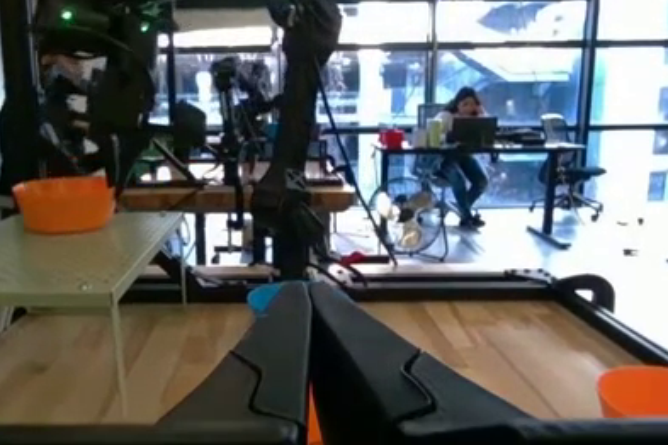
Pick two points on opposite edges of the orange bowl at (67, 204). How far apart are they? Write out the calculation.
Real size ≈ 10.3 cm
Edge pixels: (20, 208), (115, 202)
Apparent size = √((115 − 20)² + (208 − 202)²) = 95 px
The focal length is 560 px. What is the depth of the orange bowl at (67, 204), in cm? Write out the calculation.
Distance = focal length × real size ÷ apparent size = 560 × 10.3 ÷ 95 = 60.7 cm
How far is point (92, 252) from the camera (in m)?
0.522
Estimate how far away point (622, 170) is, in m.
4.387
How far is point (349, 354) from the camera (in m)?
0.078
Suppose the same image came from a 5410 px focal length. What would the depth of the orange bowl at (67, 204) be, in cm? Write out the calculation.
Distance = focal length × real size ÷ apparent size = 5410 × 10.3 ÷ 95 = 586.6 cm
